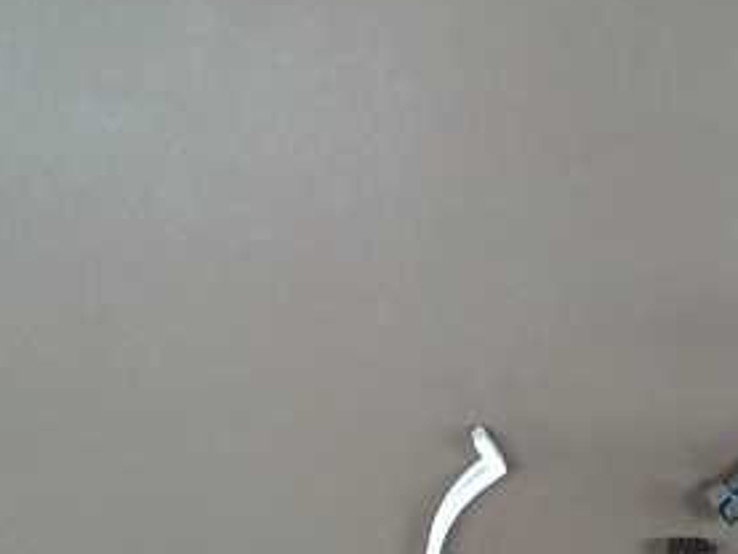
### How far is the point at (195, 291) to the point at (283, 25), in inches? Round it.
6 inches

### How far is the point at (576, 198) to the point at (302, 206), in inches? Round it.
6 inches

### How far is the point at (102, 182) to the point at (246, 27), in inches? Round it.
5 inches

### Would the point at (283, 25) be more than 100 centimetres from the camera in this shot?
No

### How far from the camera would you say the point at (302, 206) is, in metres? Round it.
0.62 metres

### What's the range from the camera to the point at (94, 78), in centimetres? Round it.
63 centimetres

